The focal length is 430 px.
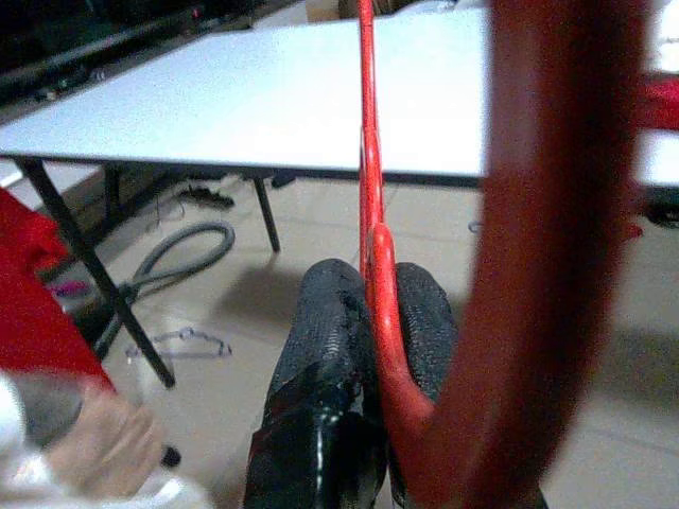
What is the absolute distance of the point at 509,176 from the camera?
0.05 meters

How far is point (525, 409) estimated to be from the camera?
0.05m

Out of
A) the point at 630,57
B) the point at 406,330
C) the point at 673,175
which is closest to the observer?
the point at 630,57

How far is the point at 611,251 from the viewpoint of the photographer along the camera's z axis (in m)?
0.05

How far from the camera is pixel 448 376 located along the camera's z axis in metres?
0.06

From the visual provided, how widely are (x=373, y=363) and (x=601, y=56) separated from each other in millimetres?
47

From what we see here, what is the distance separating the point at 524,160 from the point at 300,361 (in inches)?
1.59

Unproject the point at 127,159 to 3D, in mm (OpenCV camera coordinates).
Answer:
(-242, -102, 485)

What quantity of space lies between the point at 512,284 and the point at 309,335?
30mm

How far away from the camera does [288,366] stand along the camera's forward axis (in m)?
0.06

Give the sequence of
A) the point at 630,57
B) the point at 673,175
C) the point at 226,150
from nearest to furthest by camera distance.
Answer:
the point at 630,57, the point at 673,175, the point at 226,150

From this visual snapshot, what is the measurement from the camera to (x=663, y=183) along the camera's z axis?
0.28 m

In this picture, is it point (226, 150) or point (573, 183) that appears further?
point (226, 150)

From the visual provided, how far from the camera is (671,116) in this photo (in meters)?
0.32

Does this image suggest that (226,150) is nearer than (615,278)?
No

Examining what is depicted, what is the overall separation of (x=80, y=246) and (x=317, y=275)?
852 millimetres

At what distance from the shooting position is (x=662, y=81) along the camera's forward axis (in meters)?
0.34

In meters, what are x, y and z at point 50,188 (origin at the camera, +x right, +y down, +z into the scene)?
(-0.498, -0.104, 0.731)

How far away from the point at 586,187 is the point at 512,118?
12 millimetres

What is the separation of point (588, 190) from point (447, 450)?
3.7 centimetres

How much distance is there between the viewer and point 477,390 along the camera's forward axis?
0.181ft

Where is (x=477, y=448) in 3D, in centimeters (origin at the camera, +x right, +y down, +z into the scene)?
(1.8, 2.5, 5.4)

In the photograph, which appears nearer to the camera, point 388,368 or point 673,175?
point 388,368
